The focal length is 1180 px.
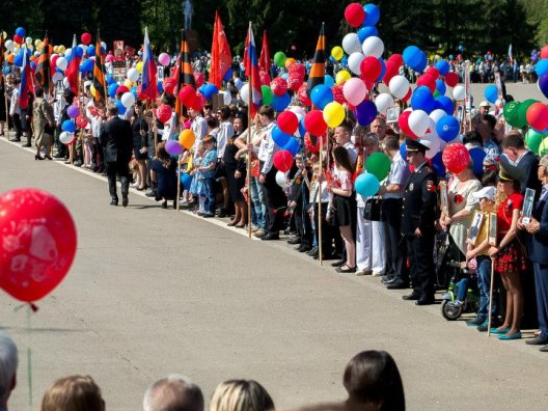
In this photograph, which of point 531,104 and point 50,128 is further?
point 50,128

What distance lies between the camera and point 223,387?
17.0 ft

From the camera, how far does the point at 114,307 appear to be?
1339 centimetres

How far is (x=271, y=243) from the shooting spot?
18.4 m

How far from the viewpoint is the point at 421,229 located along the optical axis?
551 inches

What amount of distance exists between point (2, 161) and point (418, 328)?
692 inches

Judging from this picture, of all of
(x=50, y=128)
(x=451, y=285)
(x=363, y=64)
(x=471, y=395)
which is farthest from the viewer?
(x=50, y=128)

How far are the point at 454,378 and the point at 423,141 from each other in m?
4.67

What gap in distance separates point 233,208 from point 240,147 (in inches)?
69.4

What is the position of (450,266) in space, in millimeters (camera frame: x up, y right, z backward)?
(-707, 2064, -14023)

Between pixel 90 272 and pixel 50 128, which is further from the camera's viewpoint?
pixel 50 128

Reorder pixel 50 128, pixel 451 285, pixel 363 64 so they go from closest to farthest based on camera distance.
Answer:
pixel 451 285
pixel 363 64
pixel 50 128

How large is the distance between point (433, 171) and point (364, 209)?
4.96ft

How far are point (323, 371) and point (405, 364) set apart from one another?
2.76ft

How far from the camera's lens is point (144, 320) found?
1282 cm

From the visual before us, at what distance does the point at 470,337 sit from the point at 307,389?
2805mm

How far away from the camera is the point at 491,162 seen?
46.9ft

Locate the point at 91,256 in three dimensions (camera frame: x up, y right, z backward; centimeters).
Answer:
(-73, -257, -1655)

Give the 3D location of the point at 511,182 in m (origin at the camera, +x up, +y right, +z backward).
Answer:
(0.25, 2.46, -12.49)

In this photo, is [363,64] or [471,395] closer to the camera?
[471,395]

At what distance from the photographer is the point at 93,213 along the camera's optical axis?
67.9 ft

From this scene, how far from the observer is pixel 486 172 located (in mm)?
13401

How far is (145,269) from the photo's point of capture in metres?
15.7
